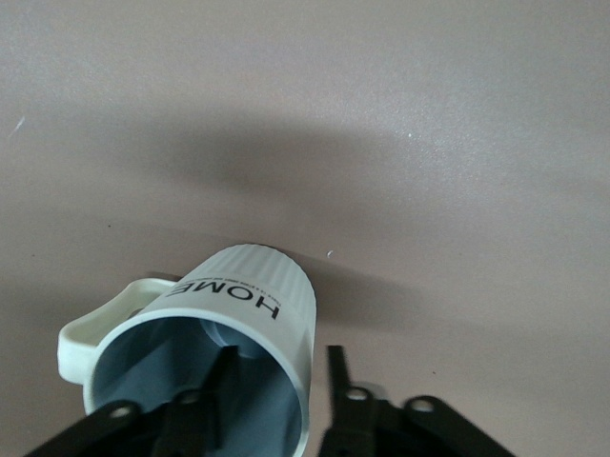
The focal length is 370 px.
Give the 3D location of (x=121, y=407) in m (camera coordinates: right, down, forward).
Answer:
(-0.055, 0.053, 0.108)

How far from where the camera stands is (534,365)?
0.705ft

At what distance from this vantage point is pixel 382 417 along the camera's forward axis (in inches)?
4.37

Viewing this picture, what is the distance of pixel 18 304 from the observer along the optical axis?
0.24m

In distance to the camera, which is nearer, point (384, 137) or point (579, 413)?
point (384, 137)

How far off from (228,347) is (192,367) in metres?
0.05

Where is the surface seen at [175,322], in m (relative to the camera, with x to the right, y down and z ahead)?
(-0.069, 0.048, 0.192)

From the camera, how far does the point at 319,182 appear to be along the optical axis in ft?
0.67

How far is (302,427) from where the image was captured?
13.0 cm

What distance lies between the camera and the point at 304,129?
0.649 ft

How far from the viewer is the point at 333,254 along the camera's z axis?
212 mm

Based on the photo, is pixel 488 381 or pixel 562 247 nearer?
pixel 562 247

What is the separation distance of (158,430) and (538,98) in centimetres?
21.6

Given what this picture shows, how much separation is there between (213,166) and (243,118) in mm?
32

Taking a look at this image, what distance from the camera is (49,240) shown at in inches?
8.95

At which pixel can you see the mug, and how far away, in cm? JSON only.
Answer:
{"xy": [265, 396], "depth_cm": 17.0}

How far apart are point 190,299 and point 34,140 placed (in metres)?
0.16
